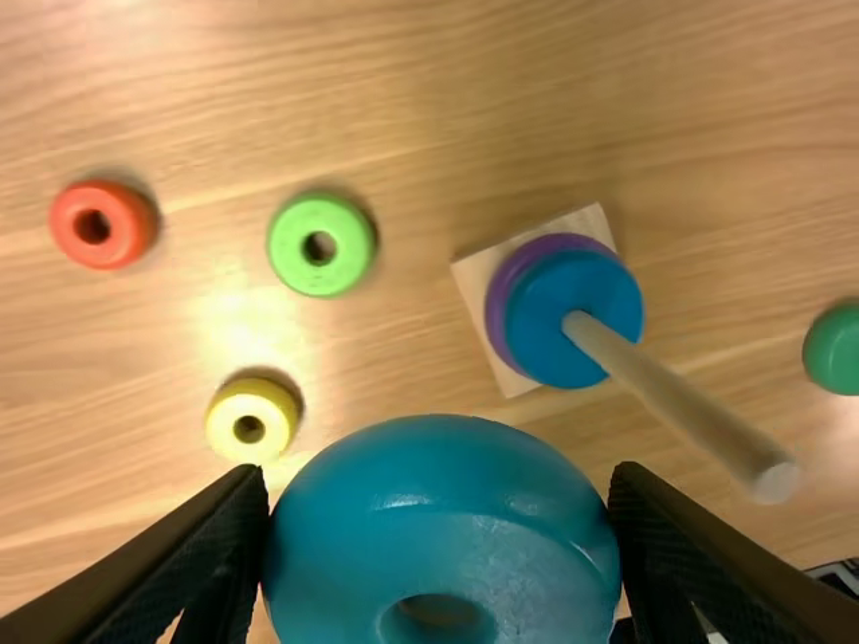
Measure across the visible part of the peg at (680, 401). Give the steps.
True size ≈ 1.3 cm
Endpoints: (663, 422), (693, 387)
Apparent size = √((693 − 663)² + (422 − 387)²) = 46 px
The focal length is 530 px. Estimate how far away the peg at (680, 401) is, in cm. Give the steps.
Depth = focal length × true size / apparent size = 530 × 1.3 / 46 = 15.0 cm
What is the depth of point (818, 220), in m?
0.304
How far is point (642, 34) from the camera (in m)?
0.265
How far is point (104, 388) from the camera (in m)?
0.287
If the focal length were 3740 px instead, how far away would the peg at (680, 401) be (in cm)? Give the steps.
Depth = focal length × true size / apparent size = 3740 × 1.3 / 46 = 105.7 cm
